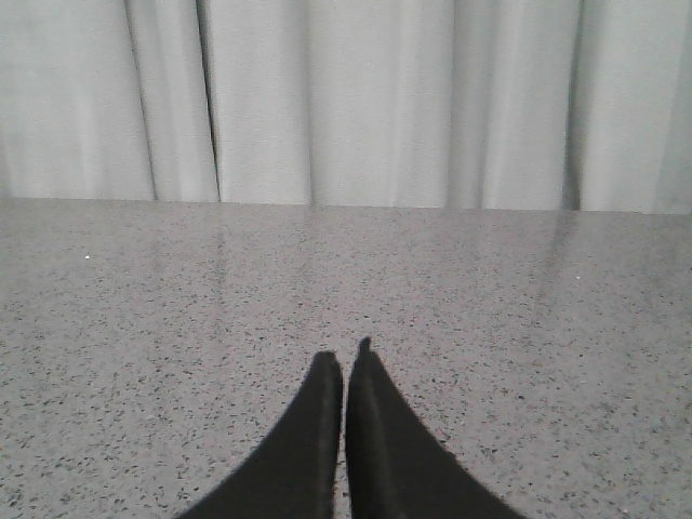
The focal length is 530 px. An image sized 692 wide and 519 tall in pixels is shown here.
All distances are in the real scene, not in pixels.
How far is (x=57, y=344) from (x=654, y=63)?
60.2 cm

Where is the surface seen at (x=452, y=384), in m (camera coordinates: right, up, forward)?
(0.057, -0.079, 0.290)

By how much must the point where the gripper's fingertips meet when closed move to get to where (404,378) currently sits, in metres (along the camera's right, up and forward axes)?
(0.032, -0.044, 0.177)

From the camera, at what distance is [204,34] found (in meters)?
0.57

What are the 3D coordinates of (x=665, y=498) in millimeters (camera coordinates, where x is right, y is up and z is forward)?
(130, -106, 219)

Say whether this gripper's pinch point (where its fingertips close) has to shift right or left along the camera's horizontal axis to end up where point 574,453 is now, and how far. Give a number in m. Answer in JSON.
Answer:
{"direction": "right", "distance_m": 0.103}

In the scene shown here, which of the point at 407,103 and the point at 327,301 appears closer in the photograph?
the point at 327,301

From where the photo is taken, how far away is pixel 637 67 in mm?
568

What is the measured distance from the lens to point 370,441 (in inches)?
3.10

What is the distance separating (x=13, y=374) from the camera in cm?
29.4

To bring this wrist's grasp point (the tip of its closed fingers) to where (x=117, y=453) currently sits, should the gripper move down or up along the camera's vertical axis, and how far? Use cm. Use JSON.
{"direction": "down", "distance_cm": 6.2}

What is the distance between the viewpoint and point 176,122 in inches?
23.31

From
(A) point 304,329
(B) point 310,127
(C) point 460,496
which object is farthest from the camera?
(B) point 310,127

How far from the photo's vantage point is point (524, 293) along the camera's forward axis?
401 millimetres

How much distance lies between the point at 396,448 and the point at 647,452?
222 millimetres

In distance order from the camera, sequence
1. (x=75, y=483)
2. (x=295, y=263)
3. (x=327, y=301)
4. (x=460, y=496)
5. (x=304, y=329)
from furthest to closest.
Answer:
(x=295, y=263) → (x=327, y=301) → (x=304, y=329) → (x=75, y=483) → (x=460, y=496)

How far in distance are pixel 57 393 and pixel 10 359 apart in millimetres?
53

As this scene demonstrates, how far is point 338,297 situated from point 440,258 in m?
0.12

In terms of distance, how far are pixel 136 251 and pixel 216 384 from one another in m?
0.23

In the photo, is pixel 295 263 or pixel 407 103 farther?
pixel 407 103

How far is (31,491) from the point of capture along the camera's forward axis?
21.7 centimetres

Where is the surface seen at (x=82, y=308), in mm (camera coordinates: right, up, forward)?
(-180, -48, 367)

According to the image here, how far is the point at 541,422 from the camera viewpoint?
0.26 meters

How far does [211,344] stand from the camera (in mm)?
325

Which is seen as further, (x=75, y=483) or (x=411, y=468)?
(x=75, y=483)

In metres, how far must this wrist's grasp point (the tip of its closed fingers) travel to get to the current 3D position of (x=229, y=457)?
0.14

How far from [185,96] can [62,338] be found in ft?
1.07
